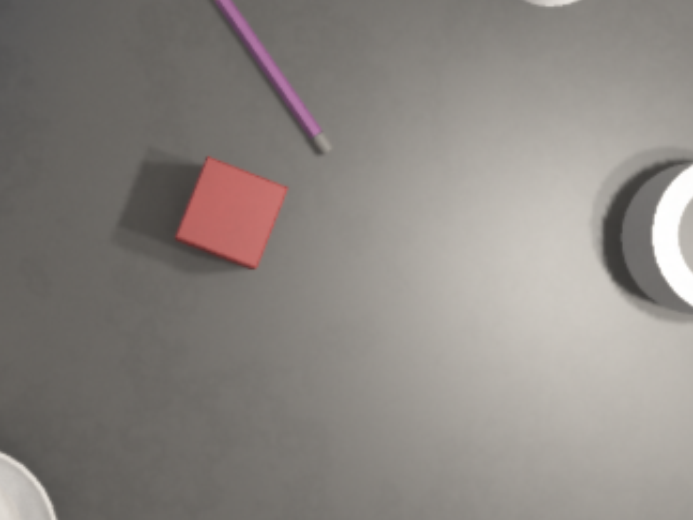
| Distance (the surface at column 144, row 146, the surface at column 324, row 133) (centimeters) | 12.7 |
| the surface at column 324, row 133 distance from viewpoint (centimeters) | 74.4 |
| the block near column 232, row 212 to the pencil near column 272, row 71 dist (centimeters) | 11.7 |
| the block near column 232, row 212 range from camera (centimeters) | 68.3 |
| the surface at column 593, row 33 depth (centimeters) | 78.5 |
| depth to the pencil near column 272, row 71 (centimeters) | 73.7 |
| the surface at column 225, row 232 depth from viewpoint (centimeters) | 68.2 |
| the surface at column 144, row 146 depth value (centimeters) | 73.0 |
